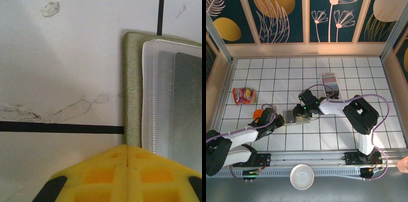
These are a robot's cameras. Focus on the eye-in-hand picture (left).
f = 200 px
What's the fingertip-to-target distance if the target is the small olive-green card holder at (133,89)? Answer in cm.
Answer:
The gap is 3.4 cm.
